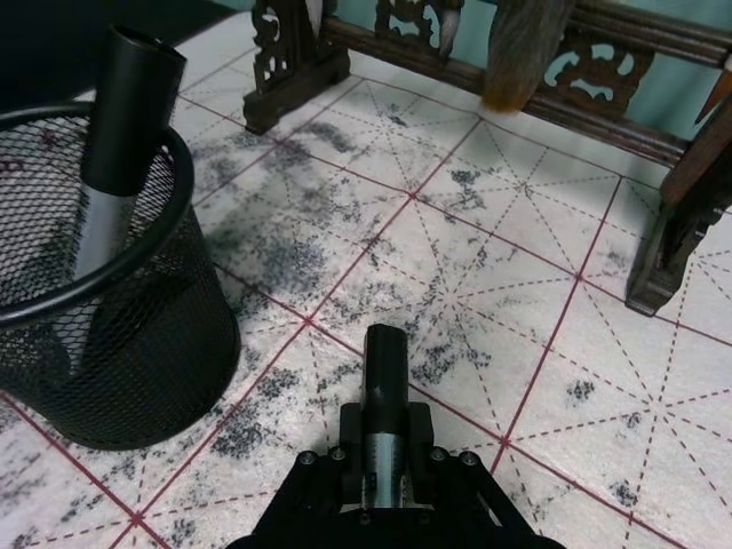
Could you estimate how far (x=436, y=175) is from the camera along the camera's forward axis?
0.276m

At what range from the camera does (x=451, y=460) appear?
0.465 feet

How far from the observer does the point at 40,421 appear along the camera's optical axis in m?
0.176

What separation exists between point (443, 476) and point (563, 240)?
0.530 feet

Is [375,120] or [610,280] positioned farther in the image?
[375,120]

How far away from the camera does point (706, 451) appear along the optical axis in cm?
17.7

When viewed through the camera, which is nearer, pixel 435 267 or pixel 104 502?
pixel 104 502

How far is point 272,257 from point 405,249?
0.069 meters

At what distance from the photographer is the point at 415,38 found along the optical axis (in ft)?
0.814

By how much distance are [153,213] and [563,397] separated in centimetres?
18.2

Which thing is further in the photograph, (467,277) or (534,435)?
(467,277)

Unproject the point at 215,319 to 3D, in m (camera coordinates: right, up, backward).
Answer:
(-0.057, -0.018, -0.175)

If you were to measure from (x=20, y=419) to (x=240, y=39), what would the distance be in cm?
32.5

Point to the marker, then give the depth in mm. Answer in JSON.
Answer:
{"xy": [386, 371], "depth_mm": 165}

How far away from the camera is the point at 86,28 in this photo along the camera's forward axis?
38.3cm

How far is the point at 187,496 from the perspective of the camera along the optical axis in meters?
0.164

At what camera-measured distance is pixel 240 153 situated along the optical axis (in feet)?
0.936

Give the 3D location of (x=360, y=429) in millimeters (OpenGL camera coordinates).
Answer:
(-1, -53, -154)
